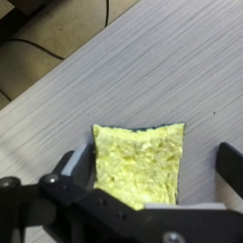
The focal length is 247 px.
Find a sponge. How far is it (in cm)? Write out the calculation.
Position in the image: (138, 162)
Edges: (95, 167), (179, 166)
Span in pixels = √((179 - 95)² + (167 - 166)²) = 84 px
True span ≈ 5.0 cm
Distance from the camera = focal length · true span / span in pixels = 247 · 5.0 / 84 = 14.7 cm
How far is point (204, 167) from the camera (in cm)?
15.7
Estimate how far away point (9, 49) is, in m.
1.073
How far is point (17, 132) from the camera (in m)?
0.150
